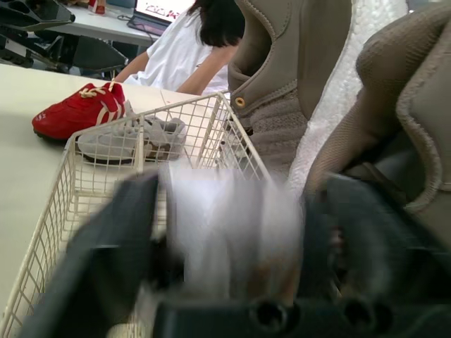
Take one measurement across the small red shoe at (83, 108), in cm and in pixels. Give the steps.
Real size ≈ 16.1 cm
Opposite edges: (34, 129), (123, 92)
Size in pixels = √((123 - 34)² + (129 - 92)²) = 96 px
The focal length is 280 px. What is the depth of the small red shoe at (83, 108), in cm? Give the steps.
Depth = focal length × real size / size in pixels = 280 × 16.1 / 96 = 47.0 cm
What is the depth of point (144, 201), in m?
0.077
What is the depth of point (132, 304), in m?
0.069
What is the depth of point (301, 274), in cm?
7.9
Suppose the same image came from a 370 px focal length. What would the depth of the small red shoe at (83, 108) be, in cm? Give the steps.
Depth = focal length × real size / size in pixels = 370 × 16.1 / 96 = 62.1 cm
